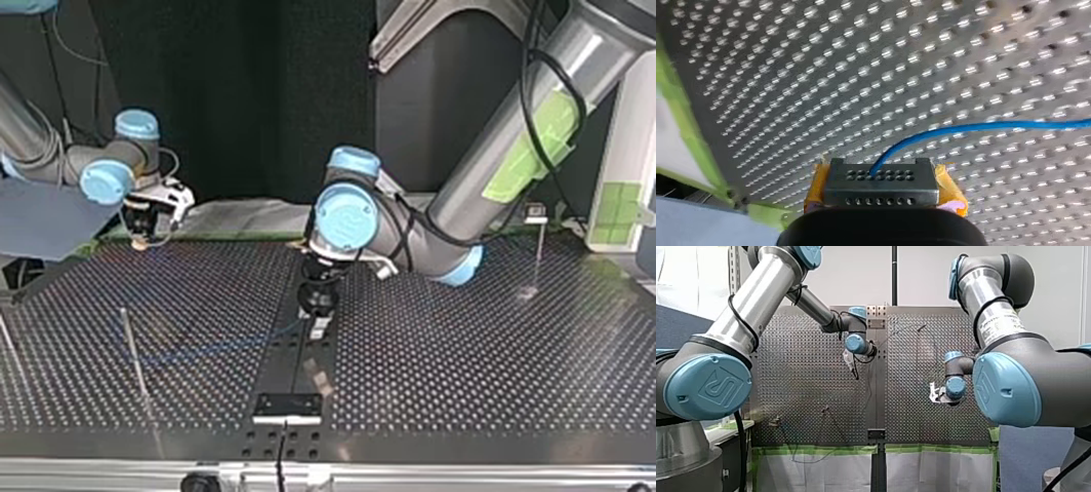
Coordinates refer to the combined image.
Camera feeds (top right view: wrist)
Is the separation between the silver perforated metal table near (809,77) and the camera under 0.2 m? no
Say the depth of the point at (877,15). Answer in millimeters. Measured from the camera, the point at (877,15) is 210 mm away.
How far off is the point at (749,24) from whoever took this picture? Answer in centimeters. The point at (749,24) sits 25.6 cm from the camera.
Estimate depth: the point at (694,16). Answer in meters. The point at (694,16) sits 0.274 m from the camera.
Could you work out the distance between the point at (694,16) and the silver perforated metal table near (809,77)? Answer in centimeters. The distance of the point at (694,16) from the silver perforated metal table near (809,77) is about 11.6 cm.
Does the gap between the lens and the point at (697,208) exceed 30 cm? yes
